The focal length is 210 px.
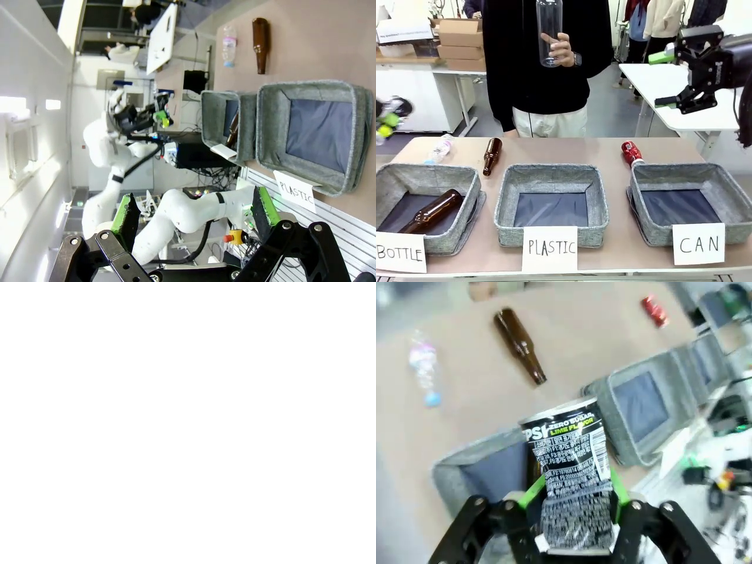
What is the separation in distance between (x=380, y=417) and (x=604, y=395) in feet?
1.593

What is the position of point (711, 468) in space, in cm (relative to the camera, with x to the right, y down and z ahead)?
(66.1, 19.1, 78.6)

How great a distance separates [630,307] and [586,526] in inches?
28.93

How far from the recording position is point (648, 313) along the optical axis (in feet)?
2.191

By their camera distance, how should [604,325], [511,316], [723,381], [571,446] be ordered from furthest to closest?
[723,381]
[604,325]
[511,316]
[571,446]

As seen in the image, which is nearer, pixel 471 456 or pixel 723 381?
pixel 471 456

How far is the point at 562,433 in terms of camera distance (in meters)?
0.116

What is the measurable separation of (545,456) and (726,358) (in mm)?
1872

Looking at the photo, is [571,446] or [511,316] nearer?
[571,446]

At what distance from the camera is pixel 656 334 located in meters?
0.660

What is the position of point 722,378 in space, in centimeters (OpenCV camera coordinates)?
(67.3, -20.2, 71.5)

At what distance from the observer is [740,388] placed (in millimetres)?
1276

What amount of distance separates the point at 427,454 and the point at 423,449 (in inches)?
0.62

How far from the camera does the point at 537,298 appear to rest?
50.6 centimetres

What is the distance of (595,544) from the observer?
0.124m

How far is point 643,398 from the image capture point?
573 mm

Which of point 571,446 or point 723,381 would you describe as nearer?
point 571,446

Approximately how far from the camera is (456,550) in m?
0.077

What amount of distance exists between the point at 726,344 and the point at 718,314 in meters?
0.262

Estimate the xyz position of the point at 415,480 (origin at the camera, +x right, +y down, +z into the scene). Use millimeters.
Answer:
(-297, 108, 344)

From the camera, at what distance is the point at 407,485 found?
1.097 feet

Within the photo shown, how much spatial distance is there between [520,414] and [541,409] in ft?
0.156

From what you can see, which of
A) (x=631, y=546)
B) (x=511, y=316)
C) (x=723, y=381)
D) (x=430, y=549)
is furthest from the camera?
(x=723, y=381)
